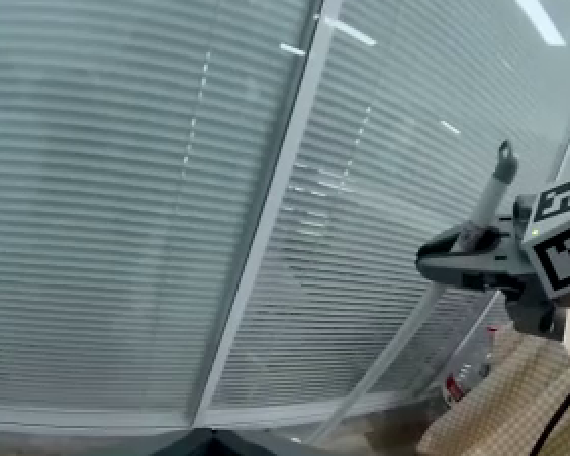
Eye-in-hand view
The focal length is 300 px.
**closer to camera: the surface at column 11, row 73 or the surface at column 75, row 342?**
surface at column 11, row 73

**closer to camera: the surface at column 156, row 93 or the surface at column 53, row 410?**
surface at column 156, row 93

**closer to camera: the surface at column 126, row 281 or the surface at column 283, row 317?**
surface at column 126, row 281

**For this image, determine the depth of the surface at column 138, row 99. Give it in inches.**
17.7

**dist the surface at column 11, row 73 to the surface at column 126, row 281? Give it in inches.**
17.1

